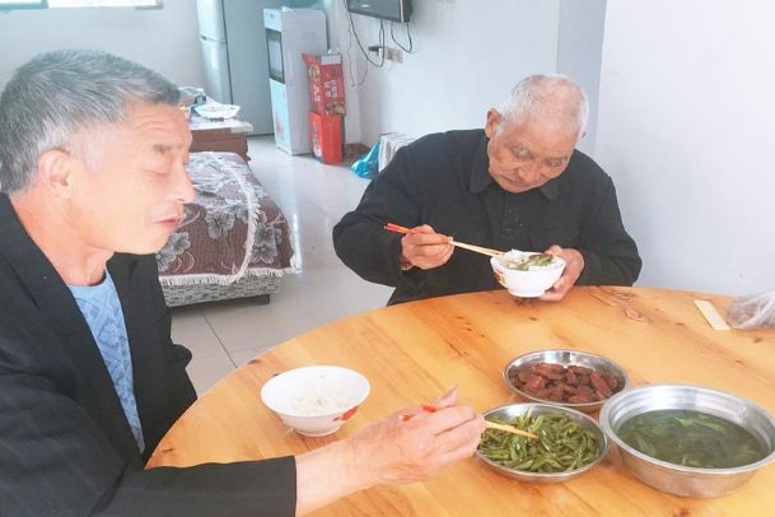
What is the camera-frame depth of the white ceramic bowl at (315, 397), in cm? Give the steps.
Edge pixels: (260, 392), (370, 392)
True size across the view ~ 19.1 cm
Apparent size = 370 - 260 = 110 px
Focal length ~ 730 px
Depth = focal length * true size / apparent size = 730 * 19.1 / 110 = 126.8 cm
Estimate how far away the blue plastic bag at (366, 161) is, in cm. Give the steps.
Edge pixels: (351, 171), (379, 143)
True size across the view ~ 31.4 cm
Apparent size = sqrt((379 - 351)**2 + (171 - 143)**2) = 40 px
Depth = focal length * true size / apparent size = 730 * 31.4 / 40 = 573.0 cm
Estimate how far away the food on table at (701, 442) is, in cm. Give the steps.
Edge pixels: (619, 424), (769, 454)
True size across the view ~ 23.3 cm
Apparent size = sqrt((769 - 619)**2 + (454 - 424)**2) = 153 px
Depth = focal length * true size / apparent size = 730 * 23.3 / 153 = 111.2 cm
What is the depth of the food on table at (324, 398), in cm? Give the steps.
Edge pixels: (294, 401), (353, 399)
True size across the view ~ 10.3 cm
Apparent size = sqrt((353 - 294)**2 + (401 - 399)**2) = 59 px
Depth = focal length * true size / apparent size = 730 * 10.3 / 59 = 127.4 cm
